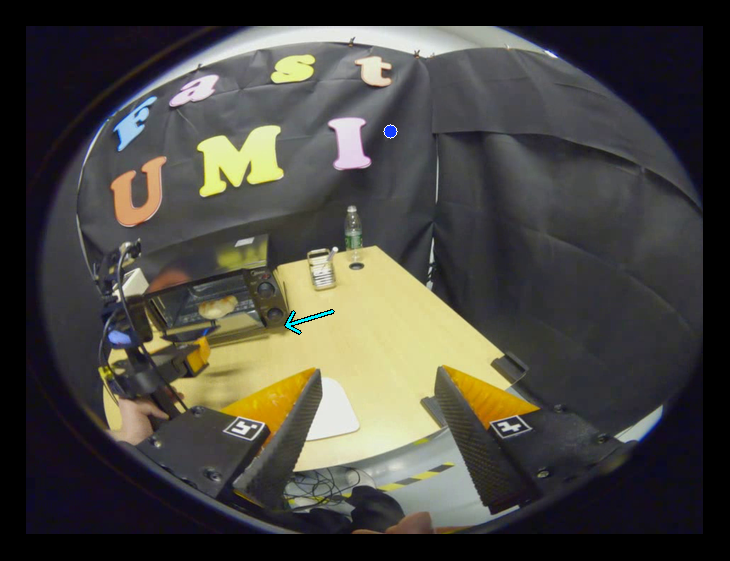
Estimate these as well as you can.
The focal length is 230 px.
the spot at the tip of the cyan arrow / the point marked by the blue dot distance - 102.4 cm
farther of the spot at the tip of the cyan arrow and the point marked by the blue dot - The point marked by the blue dot
